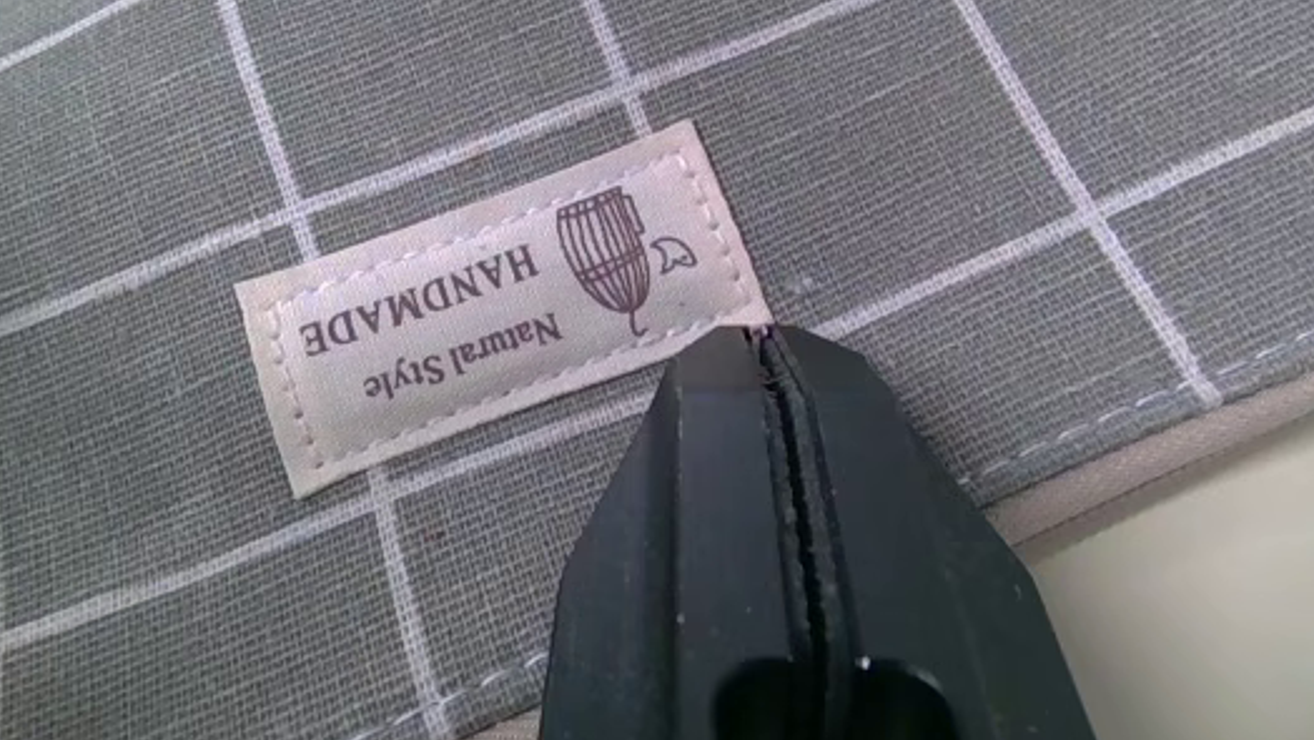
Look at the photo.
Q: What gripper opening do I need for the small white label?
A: 2.4 cm.
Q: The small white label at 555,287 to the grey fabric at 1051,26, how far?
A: 6.1 cm.
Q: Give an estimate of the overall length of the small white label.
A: 5.4 cm.
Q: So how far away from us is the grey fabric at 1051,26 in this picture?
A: 10.6 cm.
